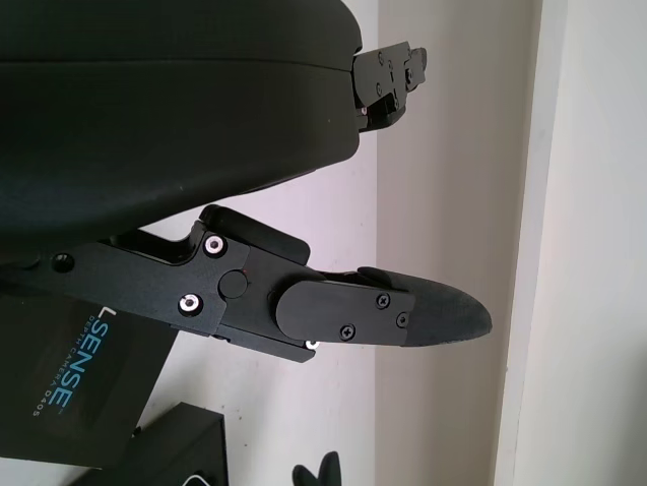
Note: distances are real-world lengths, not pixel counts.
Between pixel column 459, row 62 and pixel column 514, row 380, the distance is 14.7 inches.
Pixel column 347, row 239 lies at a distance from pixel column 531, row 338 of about 10.7 inches.
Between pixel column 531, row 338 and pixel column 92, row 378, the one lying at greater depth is pixel column 531, row 338.
